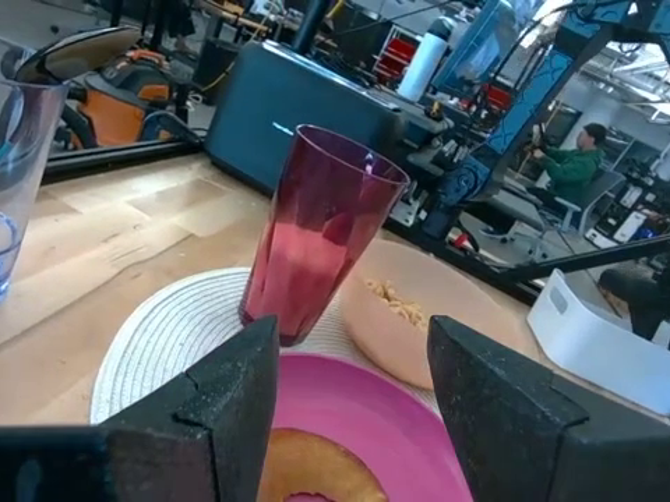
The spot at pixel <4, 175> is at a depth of 22 centimetres.
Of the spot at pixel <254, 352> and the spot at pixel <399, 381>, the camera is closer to the spot at pixel <254, 352>.
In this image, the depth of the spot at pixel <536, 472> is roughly 7 centimetres.
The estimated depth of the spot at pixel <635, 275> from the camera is 60 centimetres.
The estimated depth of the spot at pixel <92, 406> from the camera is 24 centimetres.
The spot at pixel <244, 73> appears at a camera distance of 58 centimetres.
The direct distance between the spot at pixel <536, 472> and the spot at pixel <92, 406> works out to 25 centimetres.
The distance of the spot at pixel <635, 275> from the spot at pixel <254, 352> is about 65 centimetres.
